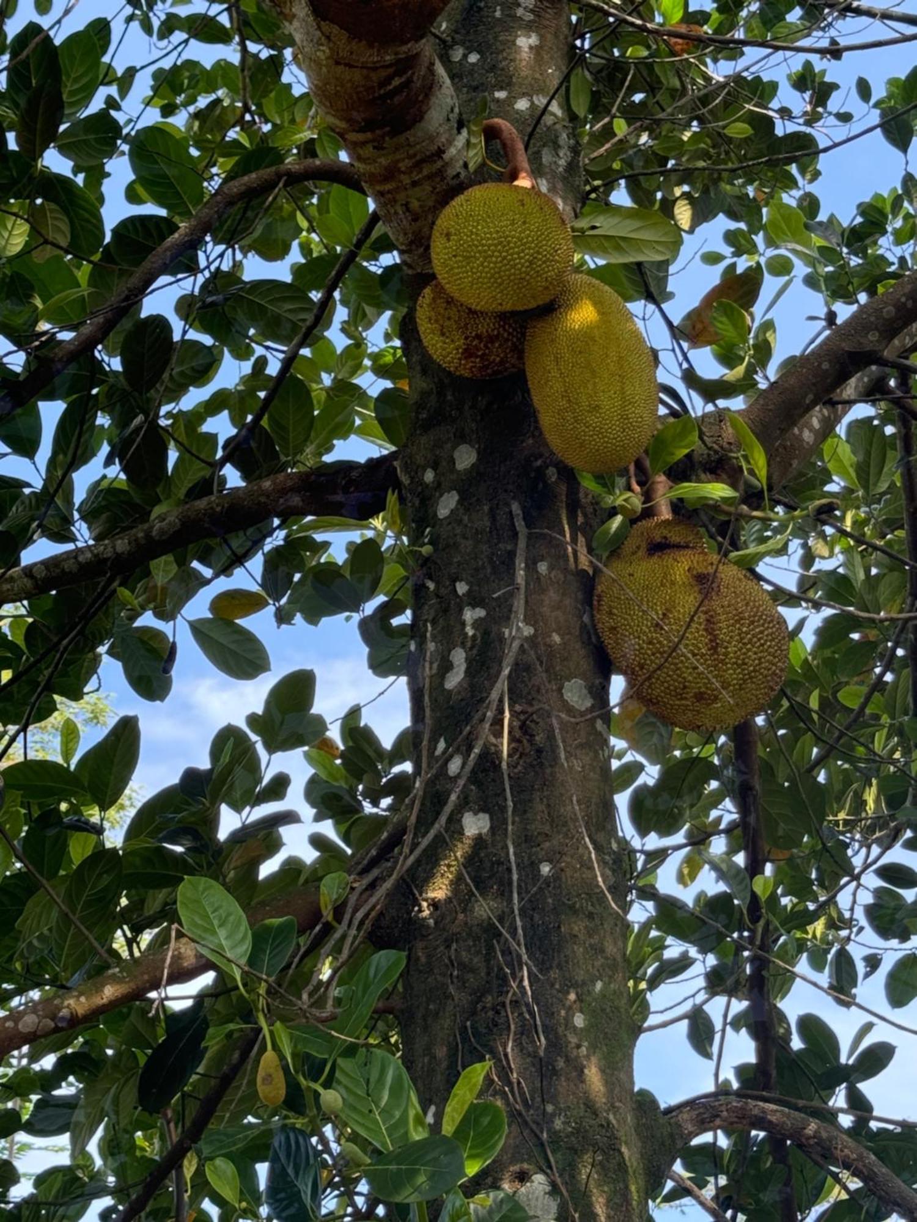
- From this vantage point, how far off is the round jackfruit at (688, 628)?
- Roughly 2.66 m.
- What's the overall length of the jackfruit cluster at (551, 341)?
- Roughly 0.45 m.
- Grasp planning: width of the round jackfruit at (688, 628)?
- Roughly 0.31 m.
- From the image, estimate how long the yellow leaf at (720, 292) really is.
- Roughly 0.19 m.
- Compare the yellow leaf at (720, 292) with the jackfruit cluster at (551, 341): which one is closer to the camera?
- The jackfruit cluster.
